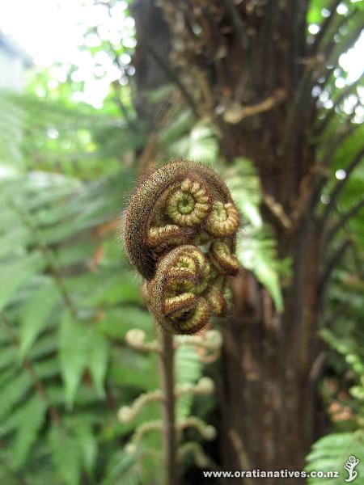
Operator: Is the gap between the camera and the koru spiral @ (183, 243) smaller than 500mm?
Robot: Yep
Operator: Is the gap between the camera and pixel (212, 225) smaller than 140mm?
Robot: Nope
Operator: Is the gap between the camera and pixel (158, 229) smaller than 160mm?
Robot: Nope
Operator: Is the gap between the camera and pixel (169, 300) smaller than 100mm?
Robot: Nope
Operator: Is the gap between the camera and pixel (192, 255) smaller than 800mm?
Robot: Yep
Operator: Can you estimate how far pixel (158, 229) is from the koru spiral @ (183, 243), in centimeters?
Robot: Straight line: 1.4cm.
